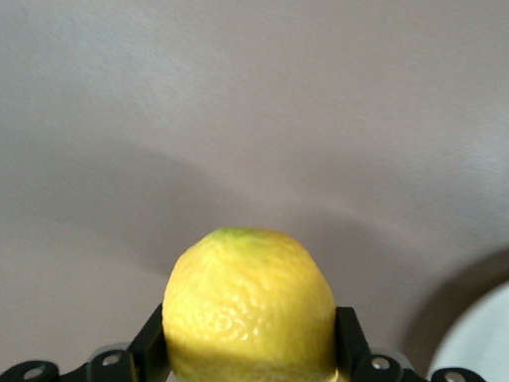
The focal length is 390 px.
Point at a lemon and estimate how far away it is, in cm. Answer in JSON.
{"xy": [250, 305], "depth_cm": 12.0}
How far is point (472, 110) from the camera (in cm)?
24.1
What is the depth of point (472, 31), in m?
0.233
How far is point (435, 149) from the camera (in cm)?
24.5
